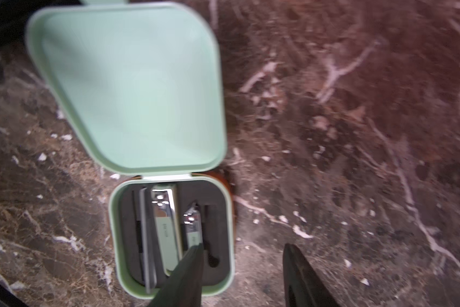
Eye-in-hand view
Say the lid is blown rightward. Does it drift toward the edge or the middle of the image? The middle.
Because of the lid, which side of the frame is the risky lane, right or left? Left.
